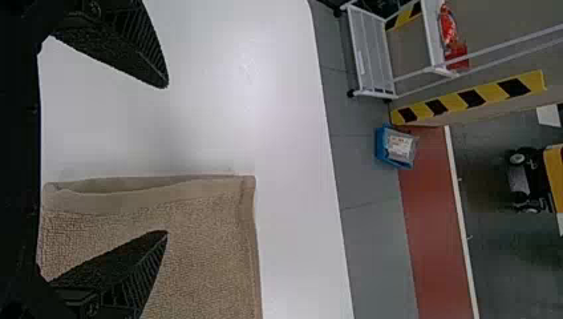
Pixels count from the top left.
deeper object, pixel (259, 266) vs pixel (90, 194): pixel (259, 266)
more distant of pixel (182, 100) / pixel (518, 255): pixel (518, 255)
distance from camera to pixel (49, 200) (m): 0.192
